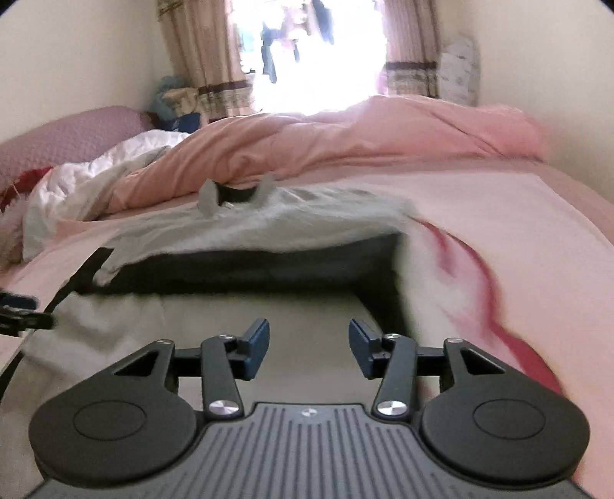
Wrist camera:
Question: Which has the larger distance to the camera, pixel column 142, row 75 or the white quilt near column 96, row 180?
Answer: pixel column 142, row 75

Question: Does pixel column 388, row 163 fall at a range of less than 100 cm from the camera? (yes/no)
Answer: Yes

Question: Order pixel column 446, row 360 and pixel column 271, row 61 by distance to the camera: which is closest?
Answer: pixel column 446, row 360

